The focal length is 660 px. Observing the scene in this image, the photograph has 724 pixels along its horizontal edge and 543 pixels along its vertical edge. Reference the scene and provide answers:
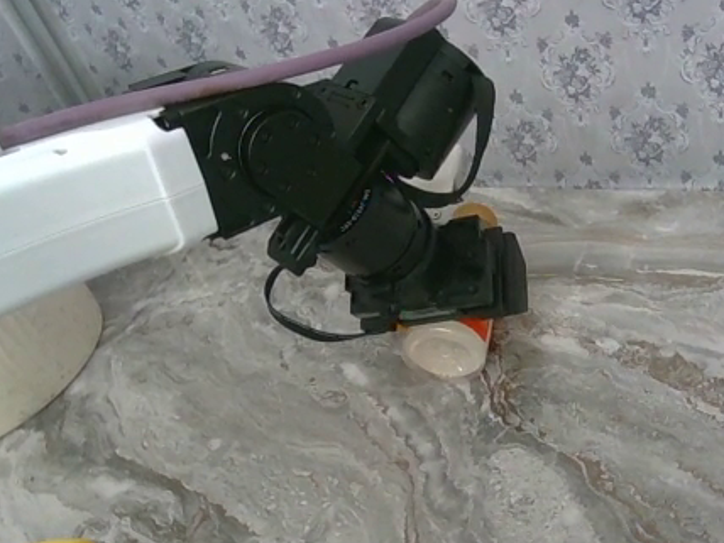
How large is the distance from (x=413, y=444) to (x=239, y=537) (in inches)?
4.94

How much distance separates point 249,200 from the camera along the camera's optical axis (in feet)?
0.962

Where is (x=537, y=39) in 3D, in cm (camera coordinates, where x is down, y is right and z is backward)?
(-19.5, 14.8, -55.9)

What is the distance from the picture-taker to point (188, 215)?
27.9cm

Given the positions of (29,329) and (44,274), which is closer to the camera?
(44,274)

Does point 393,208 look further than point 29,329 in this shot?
No

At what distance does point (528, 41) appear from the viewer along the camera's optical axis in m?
0.563

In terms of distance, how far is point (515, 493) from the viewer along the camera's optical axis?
1.244 ft

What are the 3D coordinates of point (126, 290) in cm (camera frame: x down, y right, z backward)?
(2.0, -24.0, -70.0)

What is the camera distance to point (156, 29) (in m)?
0.749

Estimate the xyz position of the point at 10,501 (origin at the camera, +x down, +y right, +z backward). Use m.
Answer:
(0.174, -0.264, -0.509)

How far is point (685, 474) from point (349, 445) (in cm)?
21.4

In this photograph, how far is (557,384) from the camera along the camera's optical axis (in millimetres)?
432

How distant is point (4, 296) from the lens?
0.840 feet

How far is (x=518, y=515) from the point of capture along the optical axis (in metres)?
0.367

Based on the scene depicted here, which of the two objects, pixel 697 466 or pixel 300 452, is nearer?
pixel 697 466

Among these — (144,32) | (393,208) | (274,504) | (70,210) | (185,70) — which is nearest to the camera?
(70,210)

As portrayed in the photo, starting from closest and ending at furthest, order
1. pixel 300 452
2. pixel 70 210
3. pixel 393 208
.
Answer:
pixel 70 210, pixel 393 208, pixel 300 452

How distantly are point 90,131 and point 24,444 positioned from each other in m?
0.388

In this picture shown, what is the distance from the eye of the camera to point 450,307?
39.9 centimetres

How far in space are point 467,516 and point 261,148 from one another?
0.240 metres

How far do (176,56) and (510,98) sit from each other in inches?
14.99

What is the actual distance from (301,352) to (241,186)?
270 millimetres
